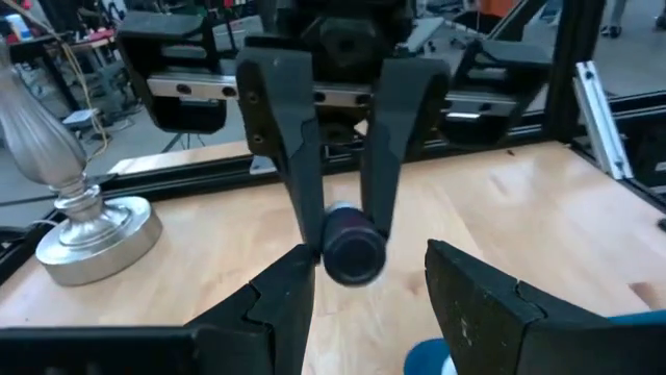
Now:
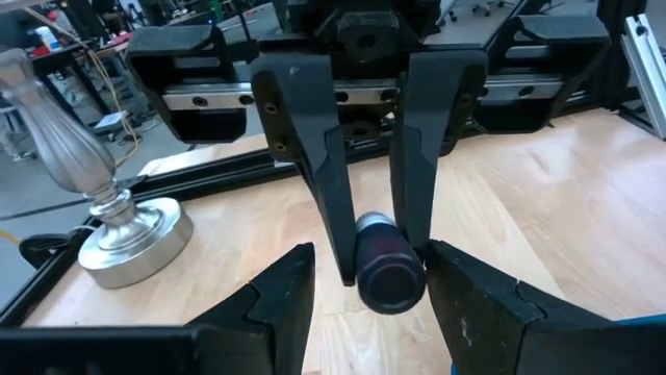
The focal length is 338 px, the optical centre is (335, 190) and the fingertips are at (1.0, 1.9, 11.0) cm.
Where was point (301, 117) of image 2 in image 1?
[281, 107]
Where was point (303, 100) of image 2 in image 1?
[284, 91]
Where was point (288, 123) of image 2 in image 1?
[269, 113]
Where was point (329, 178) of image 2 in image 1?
[303, 163]
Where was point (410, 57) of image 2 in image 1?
[383, 62]
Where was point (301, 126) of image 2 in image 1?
[280, 116]
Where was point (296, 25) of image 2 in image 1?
[282, 27]
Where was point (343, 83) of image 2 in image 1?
[322, 85]
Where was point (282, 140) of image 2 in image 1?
[260, 132]
